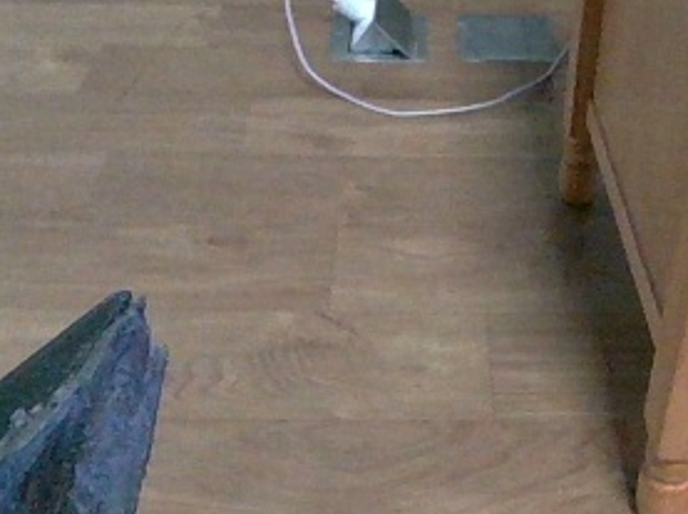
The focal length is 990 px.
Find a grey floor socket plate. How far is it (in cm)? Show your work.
Position in the image: (488, 36)
Endpoints: (458, 39), (555, 39)
Apparent size = 555 - 458 = 97 px
True size ≈ 12.1 cm
Distance = focal length · true size / apparent size = 990 · 12.1 / 97 = 123.5 cm
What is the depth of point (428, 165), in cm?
102.1
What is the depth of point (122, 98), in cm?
110.2
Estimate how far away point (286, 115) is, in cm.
108.6
